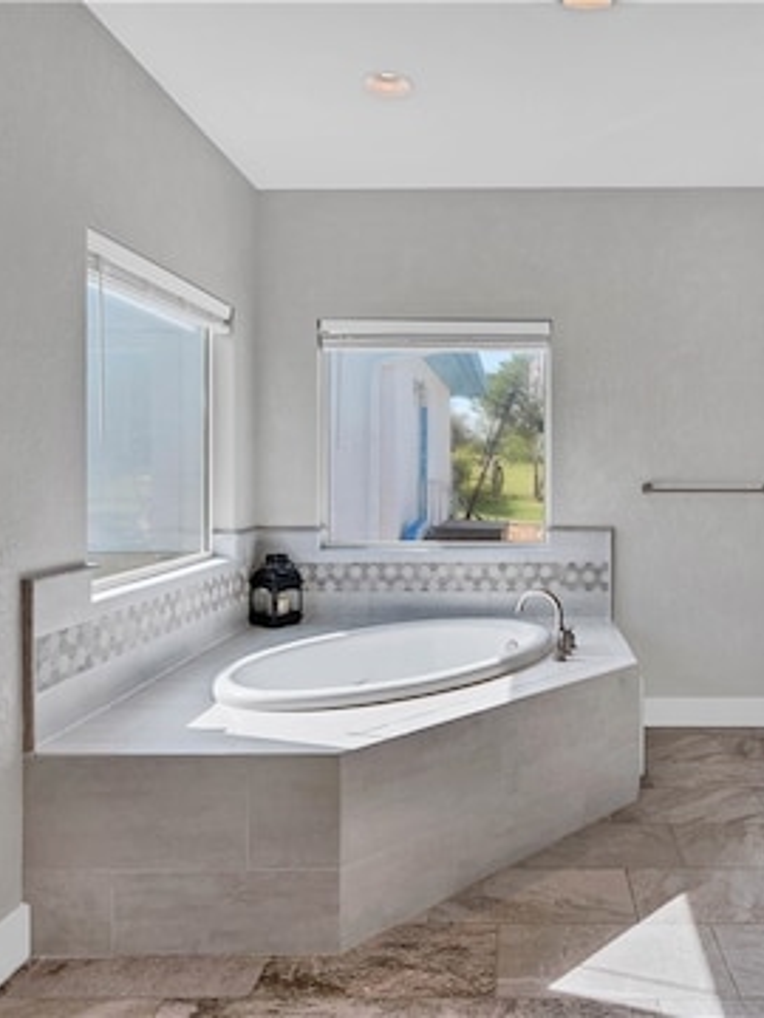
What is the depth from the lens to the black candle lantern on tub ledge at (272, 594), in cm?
377.1
